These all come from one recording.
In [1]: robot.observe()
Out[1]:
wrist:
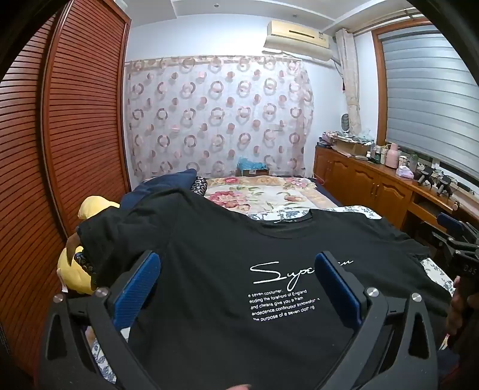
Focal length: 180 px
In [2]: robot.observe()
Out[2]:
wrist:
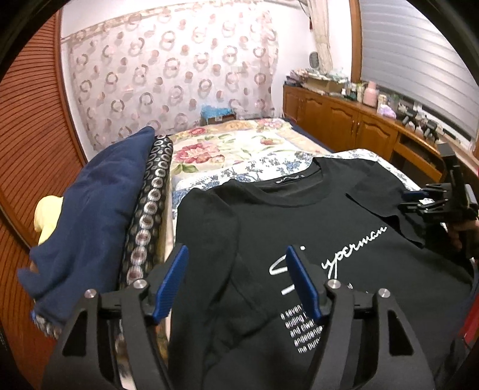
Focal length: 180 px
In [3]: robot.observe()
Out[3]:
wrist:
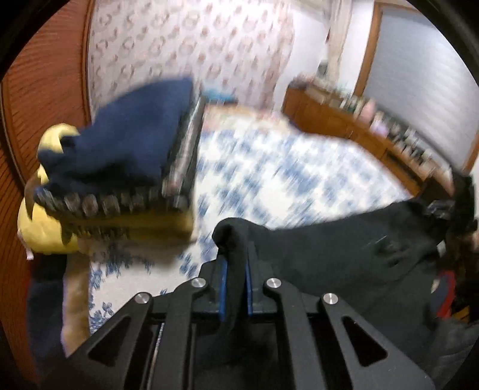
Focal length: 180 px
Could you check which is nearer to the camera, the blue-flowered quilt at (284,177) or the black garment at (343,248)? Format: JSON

{"result": "black garment"}

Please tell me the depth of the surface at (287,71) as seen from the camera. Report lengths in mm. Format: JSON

{"result_mm": 1816}

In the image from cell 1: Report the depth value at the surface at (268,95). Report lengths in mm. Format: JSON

{"result_mm": 1877}

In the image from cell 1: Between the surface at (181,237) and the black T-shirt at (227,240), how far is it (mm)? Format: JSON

{"result_mm": 95}

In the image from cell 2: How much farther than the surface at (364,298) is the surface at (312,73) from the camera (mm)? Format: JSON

{"result_mm": 1310}

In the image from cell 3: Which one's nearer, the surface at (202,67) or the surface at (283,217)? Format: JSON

{"result": "surface at (283,217)"}

